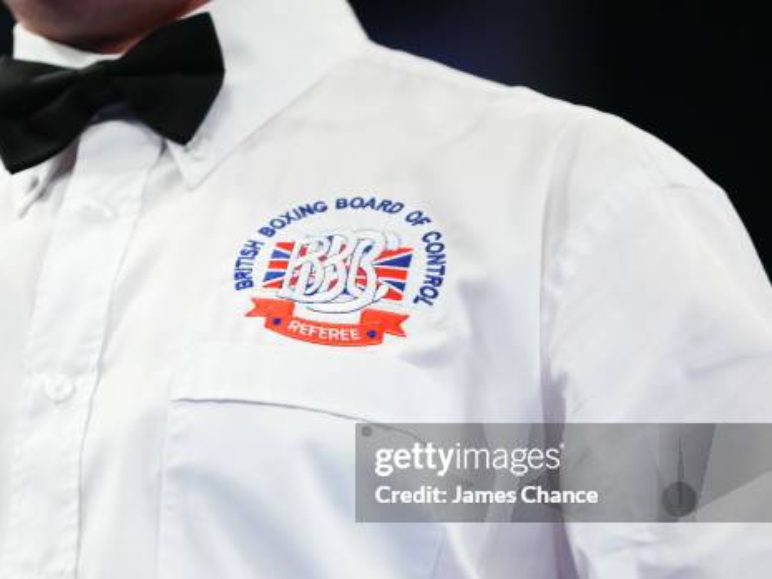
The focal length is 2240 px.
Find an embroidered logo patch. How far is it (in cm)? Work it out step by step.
Location: (342, 271)
Edge pixels: (233, 282), (445, 257)
Span in pixels = sqrt((445 - 233)**2 + (282 - 257)**2) = 213 px
Physical span ~ 9.0 cm
Distance from the camera = focal length * physical span / span in pixels = 2240 * 9.0 / 213 = 94.6 cm
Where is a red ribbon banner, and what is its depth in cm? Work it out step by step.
Location: (327, 329)
Edge pixels: (246, 316), (404, 334)
Span in pixels = sqrt((404 - 246)**2 + (334 - 316)**2) = 159 px
Physical span ~ 6.6 cm
Distance from the camera = focal length * physical span / span in pixels = 2240 * 6.6 / 159 = 93.0 cm
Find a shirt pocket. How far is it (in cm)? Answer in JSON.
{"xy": [288, 508], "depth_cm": 89.9}
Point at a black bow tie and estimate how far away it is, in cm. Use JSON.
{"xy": [127, 80], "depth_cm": 102.2}
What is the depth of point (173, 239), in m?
0.98
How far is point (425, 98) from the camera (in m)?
1.02
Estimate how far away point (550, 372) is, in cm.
92.1
